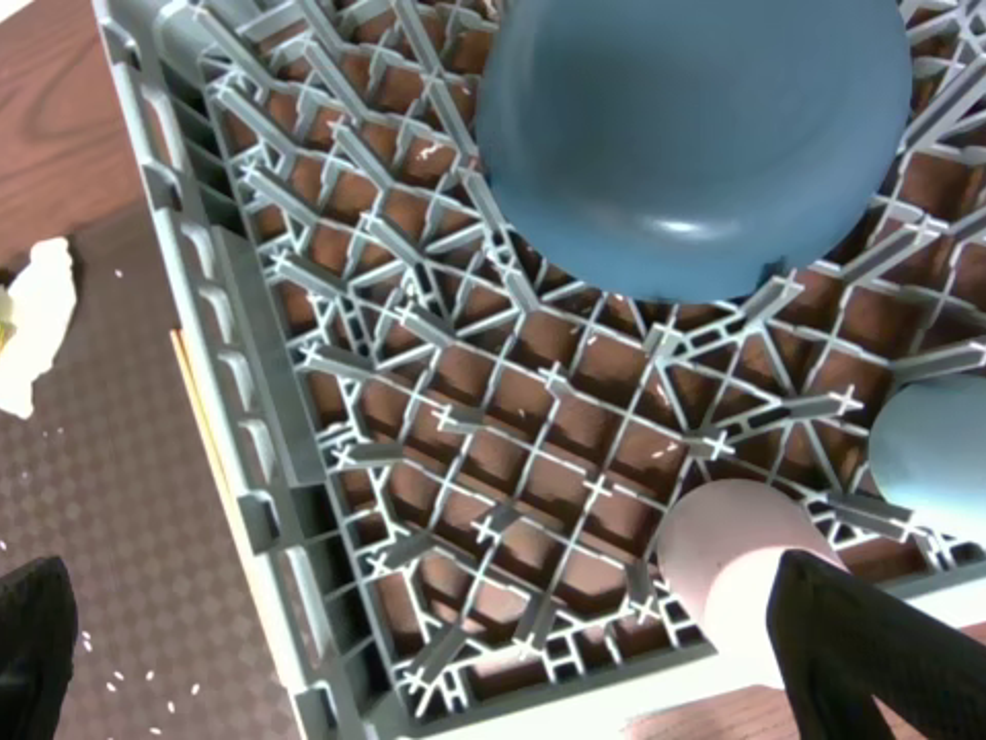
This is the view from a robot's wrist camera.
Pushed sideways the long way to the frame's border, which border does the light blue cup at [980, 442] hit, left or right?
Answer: Left.
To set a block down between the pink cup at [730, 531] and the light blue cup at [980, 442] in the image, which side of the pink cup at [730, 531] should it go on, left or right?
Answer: Right.
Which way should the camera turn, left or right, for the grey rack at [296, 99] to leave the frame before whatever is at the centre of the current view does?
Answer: Right.
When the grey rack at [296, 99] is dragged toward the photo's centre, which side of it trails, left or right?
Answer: Left.
